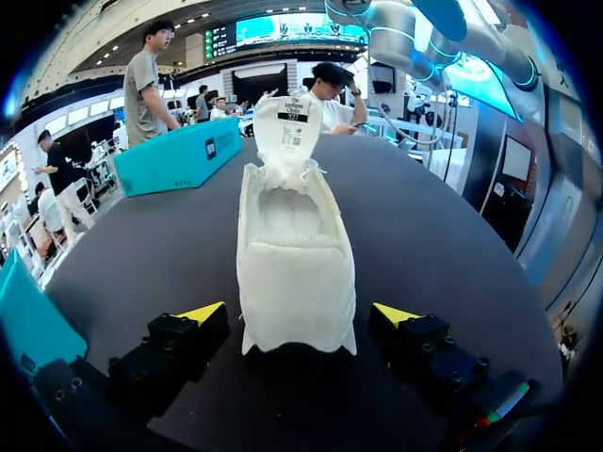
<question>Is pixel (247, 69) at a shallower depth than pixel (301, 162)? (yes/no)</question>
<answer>No</answer>
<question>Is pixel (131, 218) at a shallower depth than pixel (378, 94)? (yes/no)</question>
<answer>Yes</answer>
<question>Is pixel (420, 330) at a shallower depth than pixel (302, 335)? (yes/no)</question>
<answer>Yes</answer>
